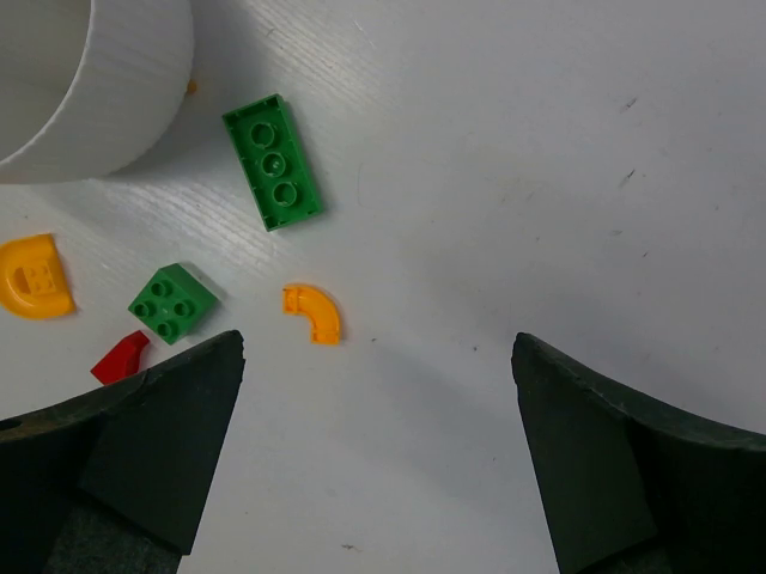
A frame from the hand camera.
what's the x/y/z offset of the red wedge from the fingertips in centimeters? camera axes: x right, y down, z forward (-15.1, 2.3, 12.0)
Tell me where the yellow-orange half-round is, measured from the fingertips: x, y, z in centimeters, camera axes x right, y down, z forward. (-20.2, -2.4, 12.1)
